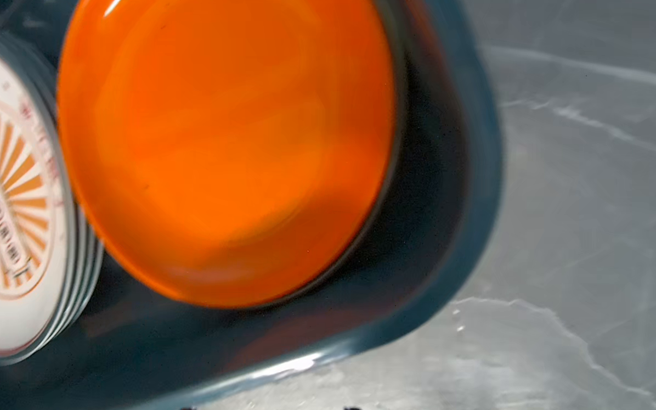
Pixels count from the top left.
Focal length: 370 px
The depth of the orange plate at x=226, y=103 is 15.0 cm.
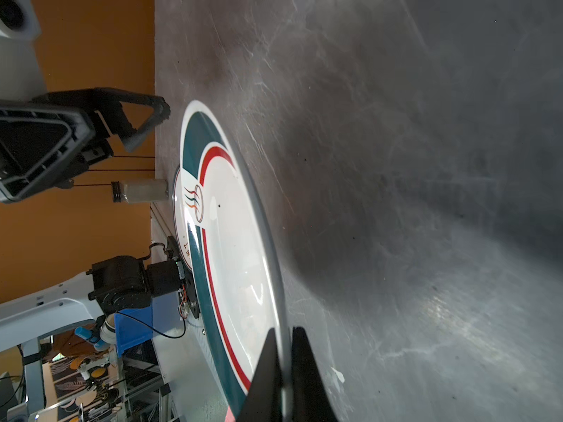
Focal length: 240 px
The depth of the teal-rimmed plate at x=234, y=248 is 15.4 cm.
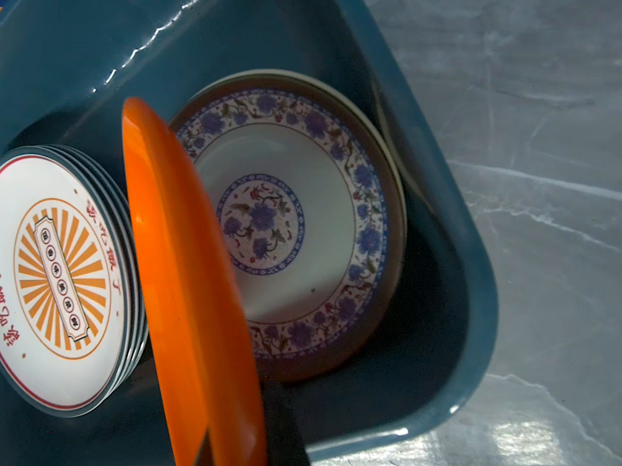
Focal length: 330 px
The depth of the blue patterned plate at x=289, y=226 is 18.1 cm.
